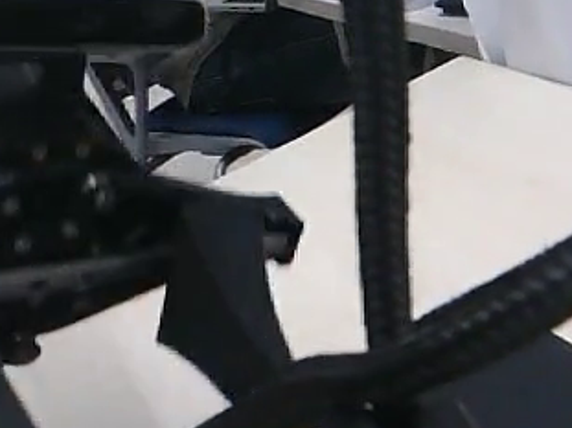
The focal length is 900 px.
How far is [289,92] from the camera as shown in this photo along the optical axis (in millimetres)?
1399

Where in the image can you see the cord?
[381,131]

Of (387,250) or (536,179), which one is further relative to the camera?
(536,179)

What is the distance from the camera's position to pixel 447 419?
10.7 centimetres

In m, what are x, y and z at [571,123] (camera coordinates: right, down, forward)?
(0.219, -0.070, 0.686)

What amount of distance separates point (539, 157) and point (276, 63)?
2.567 ft

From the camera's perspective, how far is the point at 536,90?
75.6cm

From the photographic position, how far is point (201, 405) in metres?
0.512

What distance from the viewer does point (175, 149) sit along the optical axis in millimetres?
1567

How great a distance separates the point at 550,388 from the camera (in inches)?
14.04

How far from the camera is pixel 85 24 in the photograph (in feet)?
0.734

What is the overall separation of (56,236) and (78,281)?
15mm

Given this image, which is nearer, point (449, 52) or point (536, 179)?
point (536, 179)

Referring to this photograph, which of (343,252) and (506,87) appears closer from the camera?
(343,252)

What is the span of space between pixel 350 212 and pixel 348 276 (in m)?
0.084

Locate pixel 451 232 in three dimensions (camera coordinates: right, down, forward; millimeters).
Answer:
(110, 12, 596)

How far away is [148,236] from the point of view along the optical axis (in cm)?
26.8

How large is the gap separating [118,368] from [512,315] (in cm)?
49.6
